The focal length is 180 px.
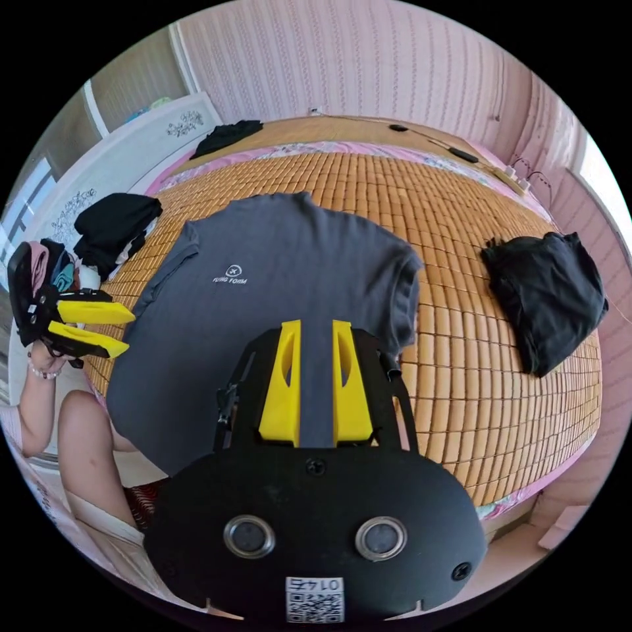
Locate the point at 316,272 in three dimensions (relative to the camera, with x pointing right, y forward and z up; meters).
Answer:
(0.003, 0.262, 0.073)

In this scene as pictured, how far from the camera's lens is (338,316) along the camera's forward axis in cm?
23.1

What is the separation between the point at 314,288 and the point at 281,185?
339mm

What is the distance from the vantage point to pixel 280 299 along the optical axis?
25.0cm

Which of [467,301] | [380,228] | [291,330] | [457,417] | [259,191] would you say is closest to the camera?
[291,330]

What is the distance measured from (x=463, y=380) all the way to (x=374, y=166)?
561 mm

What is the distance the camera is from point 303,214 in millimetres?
320

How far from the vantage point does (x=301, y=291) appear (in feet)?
0.825

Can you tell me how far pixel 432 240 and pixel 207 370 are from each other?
41.7 cm

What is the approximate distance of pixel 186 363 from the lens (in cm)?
22.5

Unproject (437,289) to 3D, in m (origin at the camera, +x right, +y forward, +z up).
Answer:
(0.178, 0.231, 0.047)

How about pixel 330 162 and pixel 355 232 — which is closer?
pixel 355 232

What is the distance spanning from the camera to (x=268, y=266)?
0.277m

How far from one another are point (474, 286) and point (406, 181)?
1.070 feet

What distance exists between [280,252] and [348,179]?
282 millimetres

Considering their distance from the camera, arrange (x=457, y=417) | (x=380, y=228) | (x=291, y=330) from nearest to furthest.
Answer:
1. (x=291, y=330)
2. (x=457, y=417)
3. (x=380, y=228)

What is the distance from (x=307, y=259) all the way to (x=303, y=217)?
11.3cm

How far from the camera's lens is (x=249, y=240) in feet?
1.009

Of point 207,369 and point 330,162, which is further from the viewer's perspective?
point 330,162

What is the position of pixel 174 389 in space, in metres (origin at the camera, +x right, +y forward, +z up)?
(-0.204, 0.211, -0.097)

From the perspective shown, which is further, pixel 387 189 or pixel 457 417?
pixel 387 189

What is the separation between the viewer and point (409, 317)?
21.1 cm

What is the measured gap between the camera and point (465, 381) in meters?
0.181
